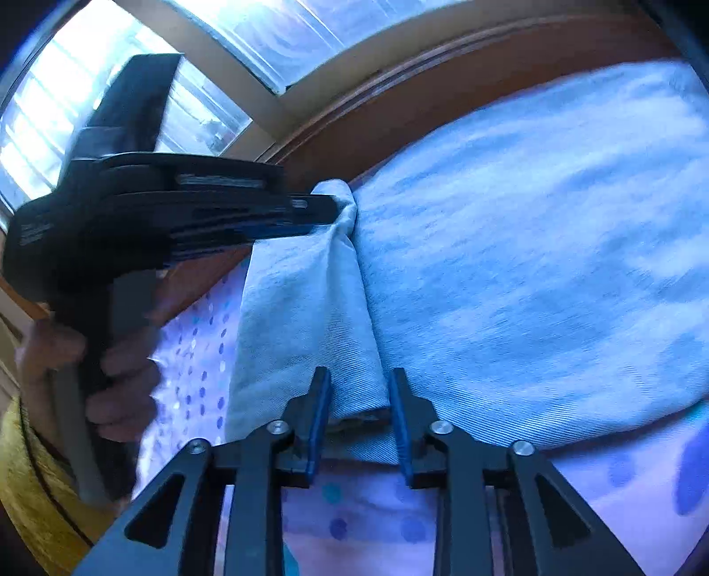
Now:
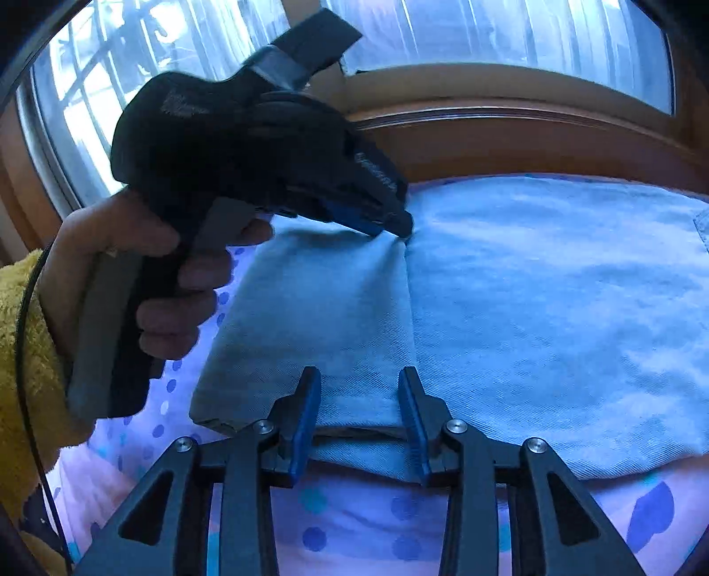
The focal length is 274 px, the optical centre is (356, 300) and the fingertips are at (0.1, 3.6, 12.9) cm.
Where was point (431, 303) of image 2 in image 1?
[397, 278]
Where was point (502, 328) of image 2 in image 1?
[471, 282]
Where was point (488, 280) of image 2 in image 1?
[451, 236]
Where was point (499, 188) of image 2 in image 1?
[450, 136]
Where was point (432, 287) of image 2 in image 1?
[396, 262]
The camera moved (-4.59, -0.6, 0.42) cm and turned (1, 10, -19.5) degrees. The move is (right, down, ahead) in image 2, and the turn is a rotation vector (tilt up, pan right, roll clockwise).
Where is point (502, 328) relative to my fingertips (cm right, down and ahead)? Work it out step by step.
Match in image 1: (471, 282)
Lens distortion: too large to triangulate
Depth ≈ 13.0 cm
Right of the camera ≈ 7.8 cm
Down from the camera ≈ 1.5 cm
Offset = (right, down, depth) - fingertips = (7.8, 1.5, 13.0) - (0.1, 3.6, 12.9) = (7.7, -2.1, 0.1) cm
Is that point where the fingertips would close? no
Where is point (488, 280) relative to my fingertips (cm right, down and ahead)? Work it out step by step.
Match in image 1: (451, 236)
Lens distortion: too large to triangulate
Depth ≈ 15.1 cm
Right of the camera ≈ 8.0 cm
Down from the camera ≈ -1.2 cm
Offset = (right, down, depth) - fingertips = (8.0, -1.2, 15.1) - (0.1, 3.6, 12.9) = (7.9, -4.8, 2.2) cm
Is that point where the fingertips would close? no
